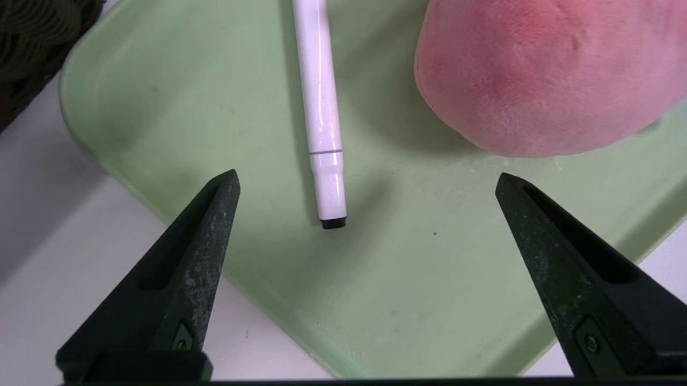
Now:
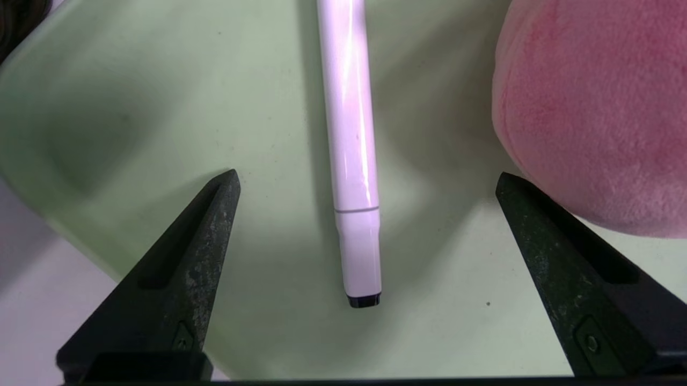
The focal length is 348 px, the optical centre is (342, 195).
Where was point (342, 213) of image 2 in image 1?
[314, 154]
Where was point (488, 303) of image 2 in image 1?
[435, 233]
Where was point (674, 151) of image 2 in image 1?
[499, 81]
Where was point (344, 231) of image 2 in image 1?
[316, 168]
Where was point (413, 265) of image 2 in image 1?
[373, 200]
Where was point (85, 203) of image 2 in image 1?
[125, 154]
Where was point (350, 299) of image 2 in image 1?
[322, 222]
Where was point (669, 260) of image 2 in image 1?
[577, 197]
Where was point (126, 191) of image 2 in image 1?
[155, 144]
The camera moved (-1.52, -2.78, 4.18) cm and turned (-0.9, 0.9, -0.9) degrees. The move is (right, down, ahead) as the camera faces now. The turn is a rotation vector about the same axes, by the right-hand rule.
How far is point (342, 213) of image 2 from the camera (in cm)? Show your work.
Same point in image 1: (314, 154)
Lens distortion: small
Corrected for the turn = (314, 154) rotated by (0.9, -0.9, 0.9) degrees = (309, 148)
Shift in y = 148 − 213 = -65 px
Pixels from centre = 148 − 195 = -47 px
Depth = (focal length × move down − pixels from centre × move ahead) ÷ shift = (348 × (-2.78) − (-47) × 4.18) ÷ (-65) = (-967.44 − (-196.46)) ÷ (-65) = -770.98 ÷ (-65) = 11.9 cm
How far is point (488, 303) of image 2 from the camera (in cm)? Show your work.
Same point in image 1: (435, 233)
Lens distortion: small
Corrected for the turn = (435, 233) rotated by (0.9, -0.9, 0.9) degrees = (428, 229)
Shift in y = 229 − 303 = -74 px
Pixels from centre = 229 − 195 = 34 px
Depth = (focal length × move down − pixels from centre × move ahead) ÷ shift = (348 × (-2.78) − 34 × 4.18) ÷ (-74) = (-967.44 − 142.12) ÷ (-74) = -1109.56 ÷ (-74) = 15.0 cm
